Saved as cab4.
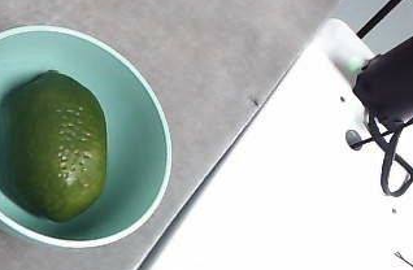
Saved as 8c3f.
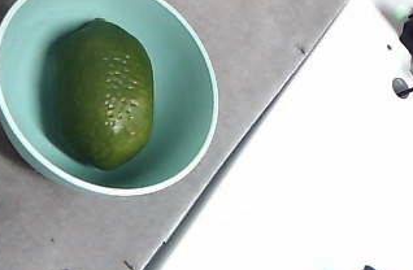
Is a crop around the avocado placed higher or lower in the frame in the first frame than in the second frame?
lower
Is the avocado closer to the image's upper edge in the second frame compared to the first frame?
yes
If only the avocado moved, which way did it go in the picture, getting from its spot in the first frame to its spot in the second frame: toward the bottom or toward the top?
toward the top
